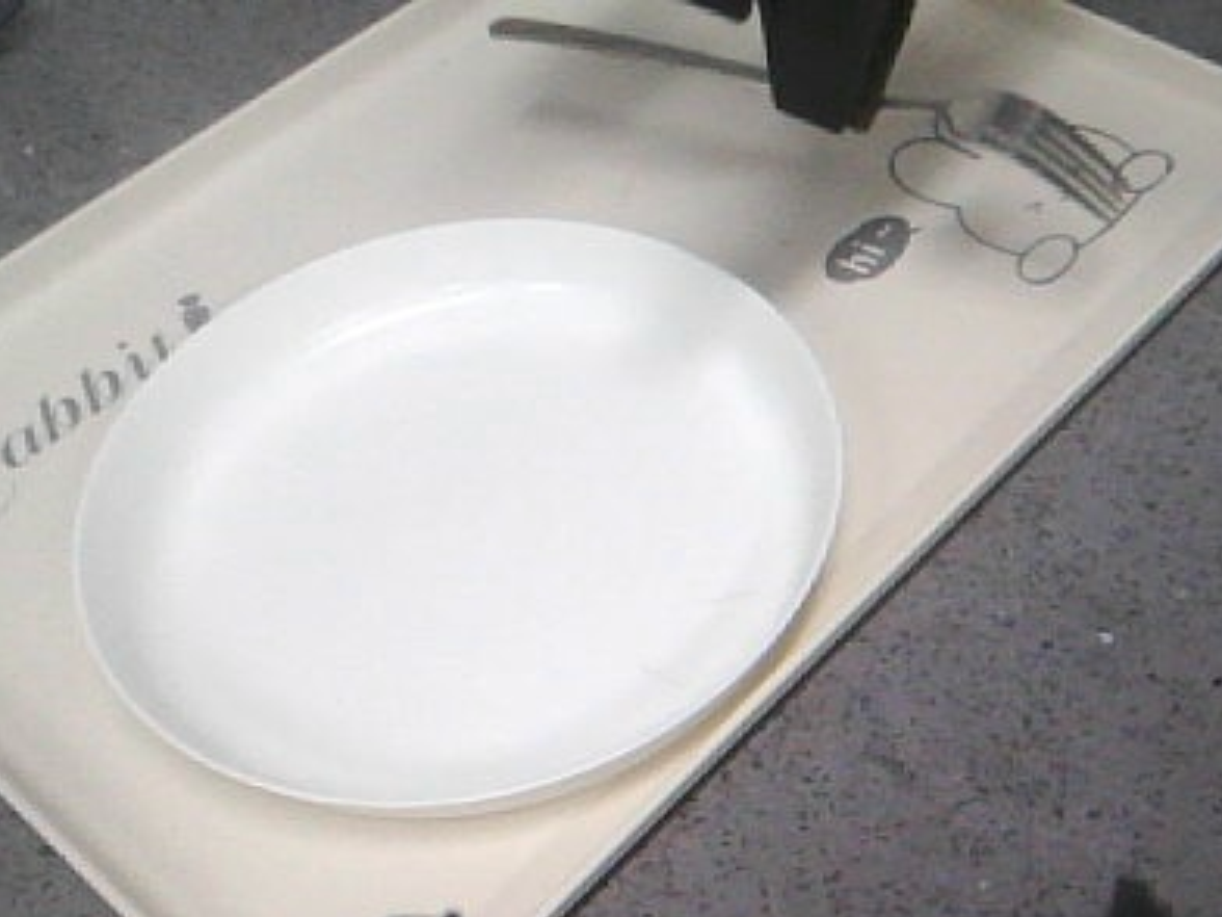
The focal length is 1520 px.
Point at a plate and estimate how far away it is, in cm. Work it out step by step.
Location: (478, 500)
Endpoints: (79, 517), (833, 517)
Size in the image = 833 − 79 = 754 px
Real size ≈ 18.2 cm
Depth = focal length × real size / size in the image = 1520 × 18.2 / 754 = 36.7 cm
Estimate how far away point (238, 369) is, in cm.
40.6
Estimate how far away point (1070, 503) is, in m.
0.38
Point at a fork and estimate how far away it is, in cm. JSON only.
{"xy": [1005, 123], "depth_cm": 45.9}
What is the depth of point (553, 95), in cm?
48.3
